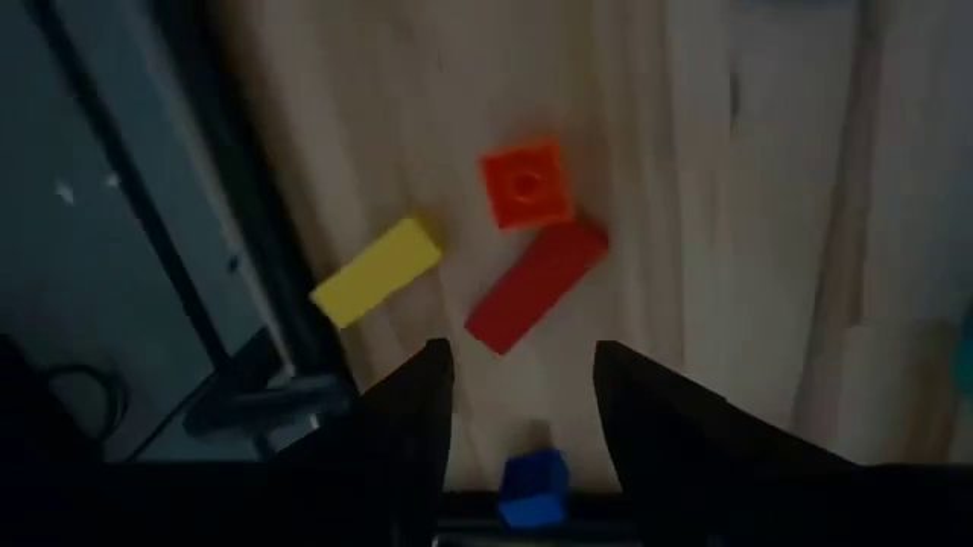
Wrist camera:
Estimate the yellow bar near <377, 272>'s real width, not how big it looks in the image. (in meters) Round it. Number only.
0.02

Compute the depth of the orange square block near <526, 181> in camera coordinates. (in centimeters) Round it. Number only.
19

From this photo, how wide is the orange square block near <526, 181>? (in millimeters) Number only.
31

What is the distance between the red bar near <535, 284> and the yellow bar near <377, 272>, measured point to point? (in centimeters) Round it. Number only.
7

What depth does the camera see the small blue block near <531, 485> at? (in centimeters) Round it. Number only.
26

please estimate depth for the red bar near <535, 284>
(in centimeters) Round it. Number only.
22

